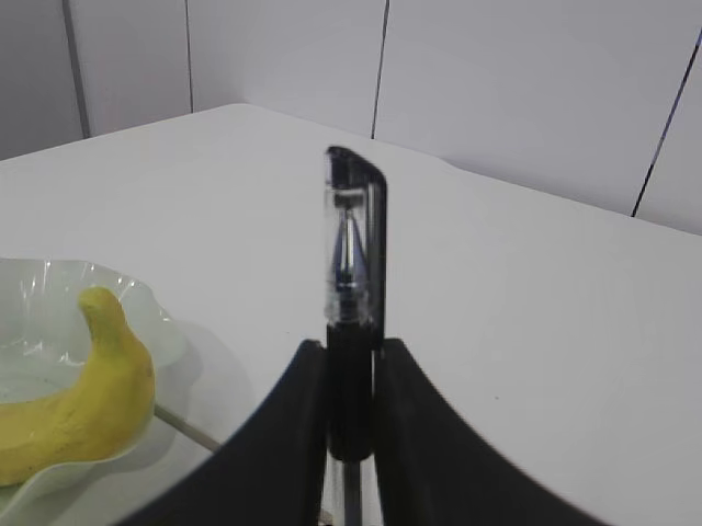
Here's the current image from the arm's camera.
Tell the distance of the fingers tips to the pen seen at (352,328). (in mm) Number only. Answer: 13
